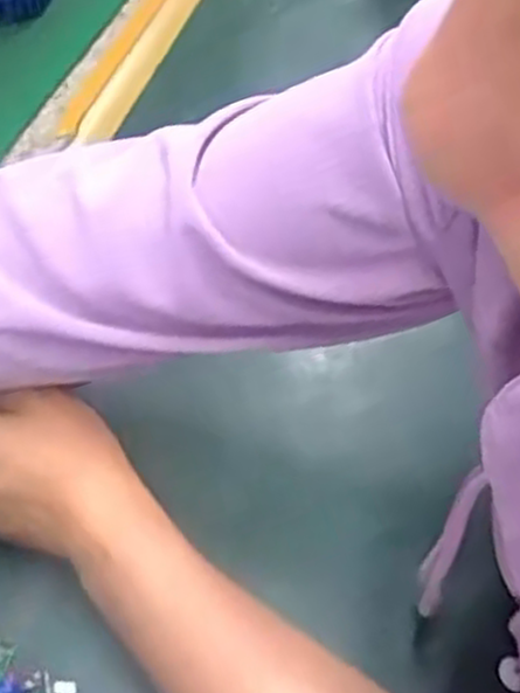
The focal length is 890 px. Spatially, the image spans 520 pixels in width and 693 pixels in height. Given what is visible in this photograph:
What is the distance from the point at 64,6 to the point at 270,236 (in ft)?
1.764

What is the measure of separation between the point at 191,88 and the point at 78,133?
99 millimetres

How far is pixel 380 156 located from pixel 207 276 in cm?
7.9

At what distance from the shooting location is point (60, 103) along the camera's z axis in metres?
0.612

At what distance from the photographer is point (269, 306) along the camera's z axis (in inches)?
13.78

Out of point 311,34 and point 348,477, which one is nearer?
point 348,477

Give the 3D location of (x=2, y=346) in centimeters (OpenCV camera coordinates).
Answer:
(-10.3, 0.0, 35.6)

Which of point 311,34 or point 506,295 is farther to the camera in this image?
point 311,34

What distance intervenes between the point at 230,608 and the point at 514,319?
0.536 ft

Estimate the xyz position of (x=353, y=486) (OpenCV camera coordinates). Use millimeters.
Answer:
(48, 71, 471)

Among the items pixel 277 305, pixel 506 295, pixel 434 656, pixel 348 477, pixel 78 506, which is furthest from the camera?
pixel 348 477

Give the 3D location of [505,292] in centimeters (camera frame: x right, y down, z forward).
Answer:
(8.6, -1.9, 31.4)

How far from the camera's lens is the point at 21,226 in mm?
349

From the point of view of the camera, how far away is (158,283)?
33.8 cm

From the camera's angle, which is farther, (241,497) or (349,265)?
(241,497)

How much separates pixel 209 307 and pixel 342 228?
6.3 centimetres

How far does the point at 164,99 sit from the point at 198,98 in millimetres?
27

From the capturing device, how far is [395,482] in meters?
0.472

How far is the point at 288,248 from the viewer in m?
0.329

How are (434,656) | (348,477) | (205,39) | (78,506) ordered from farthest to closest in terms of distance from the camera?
(205,39) > (348,477) > (434,656) > (78,506)

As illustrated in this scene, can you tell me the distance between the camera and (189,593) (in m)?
0.376

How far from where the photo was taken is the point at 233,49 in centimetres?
68.0

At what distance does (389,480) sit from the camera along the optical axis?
473 millimetres
